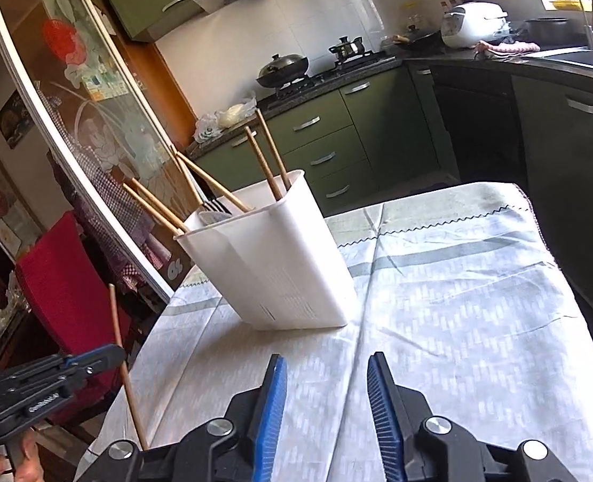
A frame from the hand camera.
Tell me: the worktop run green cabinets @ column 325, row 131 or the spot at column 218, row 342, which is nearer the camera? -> Pretty sure it's the spot at column 218, row 342.
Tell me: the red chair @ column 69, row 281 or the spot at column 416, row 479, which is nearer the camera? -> Pretty sure it's the spot at column 416, row 479.
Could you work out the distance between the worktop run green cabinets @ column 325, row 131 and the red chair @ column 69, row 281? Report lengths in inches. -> Looks like 55.0 in.
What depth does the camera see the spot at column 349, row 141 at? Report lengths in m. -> Around 1.733 m.
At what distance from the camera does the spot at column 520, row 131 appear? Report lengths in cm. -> It's about 83.7 cm away.
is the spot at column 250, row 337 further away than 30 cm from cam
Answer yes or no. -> Yes
